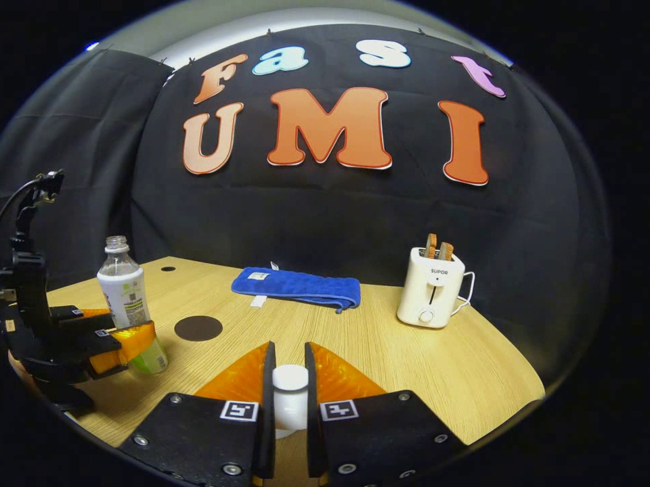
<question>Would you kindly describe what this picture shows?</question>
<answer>A gripper with orange fingers holds a white object over a wooden table with a bottle, a folded blue cloth and a white toaster on it, in front of a black curtain with letters reading "Fast UMI", while another gripper is visible on the left.</answer>
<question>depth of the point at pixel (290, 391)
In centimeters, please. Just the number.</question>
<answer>8.6</answer>
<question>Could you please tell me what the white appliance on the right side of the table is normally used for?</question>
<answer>It is a toaster, which is normally used for toasting slices of bread.</answer>
